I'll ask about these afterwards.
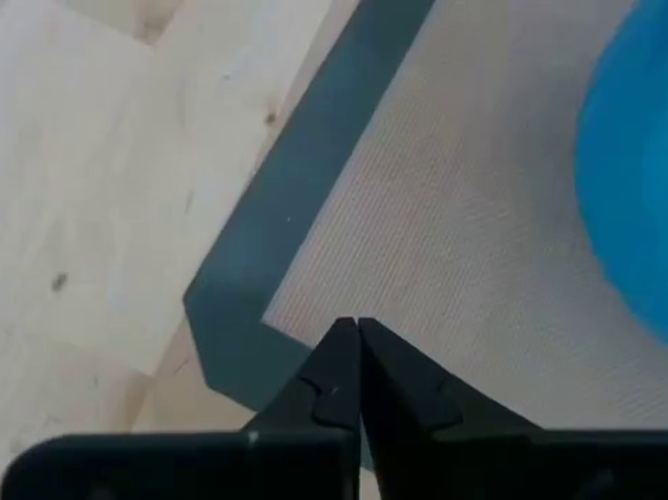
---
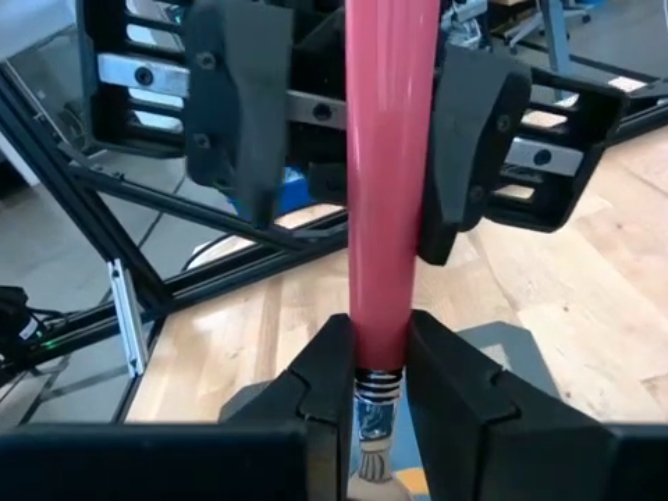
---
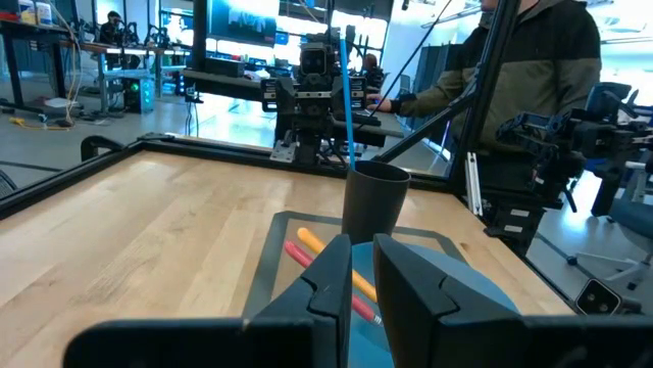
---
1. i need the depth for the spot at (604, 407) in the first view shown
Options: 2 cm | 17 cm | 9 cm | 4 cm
17 cm
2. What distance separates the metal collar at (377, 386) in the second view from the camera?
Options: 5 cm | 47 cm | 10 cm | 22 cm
10 cm
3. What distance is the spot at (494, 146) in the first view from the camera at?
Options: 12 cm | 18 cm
18 cm
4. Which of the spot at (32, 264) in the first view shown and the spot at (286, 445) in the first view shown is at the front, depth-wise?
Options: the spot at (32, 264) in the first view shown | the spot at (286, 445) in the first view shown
the spot at (286, 445) in the first view shown
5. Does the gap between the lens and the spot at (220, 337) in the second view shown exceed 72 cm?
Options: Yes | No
No
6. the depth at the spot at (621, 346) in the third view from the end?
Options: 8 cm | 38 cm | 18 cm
18 cm
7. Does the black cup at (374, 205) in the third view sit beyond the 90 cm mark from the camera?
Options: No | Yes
No
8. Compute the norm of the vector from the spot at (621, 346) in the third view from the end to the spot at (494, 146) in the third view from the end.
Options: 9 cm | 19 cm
9 cm
